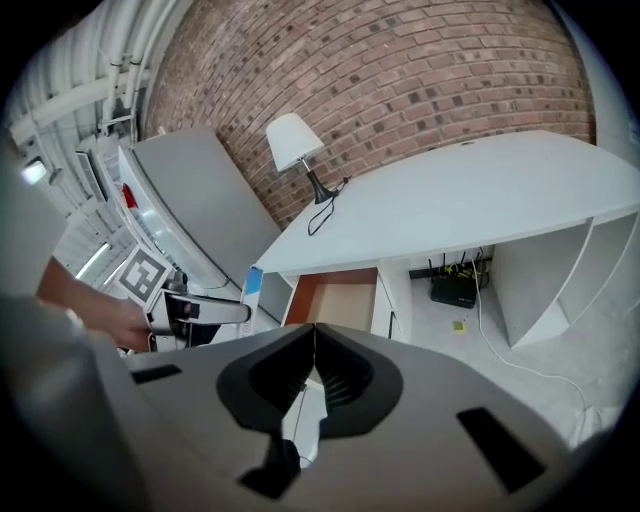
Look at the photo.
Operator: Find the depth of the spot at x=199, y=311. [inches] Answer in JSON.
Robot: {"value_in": 5.9}
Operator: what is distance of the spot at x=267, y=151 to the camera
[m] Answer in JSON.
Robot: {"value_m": 0.761}
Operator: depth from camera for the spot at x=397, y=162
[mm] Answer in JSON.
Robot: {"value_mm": 568}
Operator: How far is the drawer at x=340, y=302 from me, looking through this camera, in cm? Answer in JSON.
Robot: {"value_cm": 48.8}
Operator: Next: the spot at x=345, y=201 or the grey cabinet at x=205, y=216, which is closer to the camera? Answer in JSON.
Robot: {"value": "spot at x=345, y=201"}
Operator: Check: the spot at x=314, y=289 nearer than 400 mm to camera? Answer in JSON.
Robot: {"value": false}
